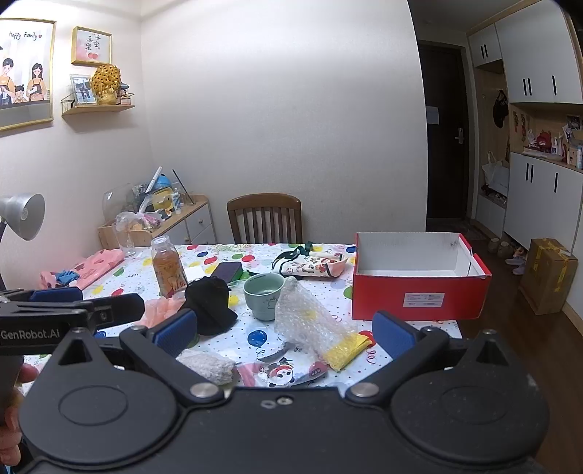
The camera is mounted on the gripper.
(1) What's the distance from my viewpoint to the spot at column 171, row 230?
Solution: about 119.9 cm
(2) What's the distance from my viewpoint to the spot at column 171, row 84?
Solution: about 132.3 cm
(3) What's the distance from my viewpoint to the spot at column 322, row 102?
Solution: about 126.8 cm
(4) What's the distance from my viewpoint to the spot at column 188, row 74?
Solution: about 128.8 cm
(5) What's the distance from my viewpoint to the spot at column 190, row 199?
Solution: about 153.7 cm
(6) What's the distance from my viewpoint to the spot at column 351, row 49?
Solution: about 111.3 cm
